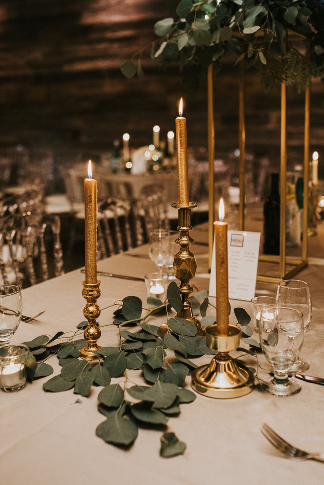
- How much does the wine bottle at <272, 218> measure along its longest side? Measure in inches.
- about 9.6 in
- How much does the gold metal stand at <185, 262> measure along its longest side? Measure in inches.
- about 10.5 in
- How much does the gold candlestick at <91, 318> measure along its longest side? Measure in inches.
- about 6.0 in
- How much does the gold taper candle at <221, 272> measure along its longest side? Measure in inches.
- about 9.4 in
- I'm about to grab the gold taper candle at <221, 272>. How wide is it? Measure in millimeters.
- about 19 mm
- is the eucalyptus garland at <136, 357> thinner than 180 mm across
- no
